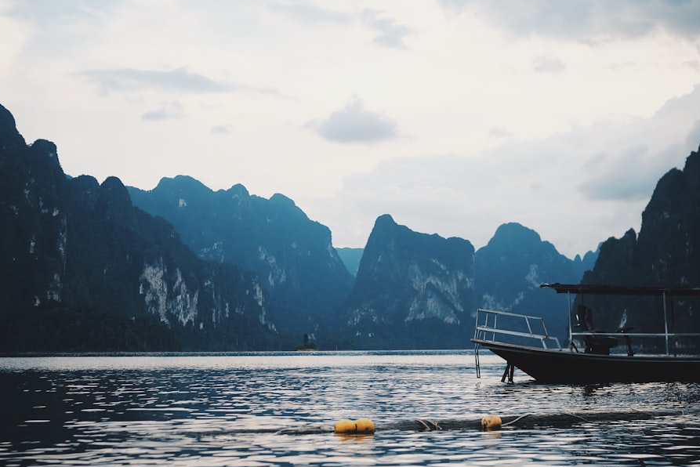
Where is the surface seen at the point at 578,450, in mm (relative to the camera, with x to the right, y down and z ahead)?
(5517, 5241, 18803)

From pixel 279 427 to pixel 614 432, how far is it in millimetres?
10159

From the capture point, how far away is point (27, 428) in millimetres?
25187

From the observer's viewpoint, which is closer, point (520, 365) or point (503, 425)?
point (503, 425)

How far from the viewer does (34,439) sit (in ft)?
73.1

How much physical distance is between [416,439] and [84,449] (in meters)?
8.74

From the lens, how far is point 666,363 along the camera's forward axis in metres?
43.2

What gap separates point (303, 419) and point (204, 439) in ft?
22.3

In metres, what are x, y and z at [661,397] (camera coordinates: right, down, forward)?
(14.34, 7.57, 35.77)

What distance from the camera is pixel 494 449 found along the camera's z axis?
19.2 meters

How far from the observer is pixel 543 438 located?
2111 cm

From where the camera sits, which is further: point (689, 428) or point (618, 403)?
point (618, 403)

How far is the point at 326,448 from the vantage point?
64.6 ft

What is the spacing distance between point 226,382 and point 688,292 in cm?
3261

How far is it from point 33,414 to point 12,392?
15.2 m

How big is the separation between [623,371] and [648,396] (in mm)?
7769

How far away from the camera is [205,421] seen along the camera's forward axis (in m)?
27.4

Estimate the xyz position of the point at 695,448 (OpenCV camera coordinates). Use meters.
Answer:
(8.42, 5.24, 18.91)

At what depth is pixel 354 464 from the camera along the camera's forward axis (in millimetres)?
17112

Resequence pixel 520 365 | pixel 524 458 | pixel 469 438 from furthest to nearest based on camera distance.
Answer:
1. pixel 520 365
2. pixel 469 438
3. pixel 524 458

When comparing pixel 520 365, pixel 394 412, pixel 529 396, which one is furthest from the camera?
pixel 520 365

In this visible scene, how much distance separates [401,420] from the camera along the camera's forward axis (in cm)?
2657

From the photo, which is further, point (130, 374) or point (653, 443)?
point (130, 374)
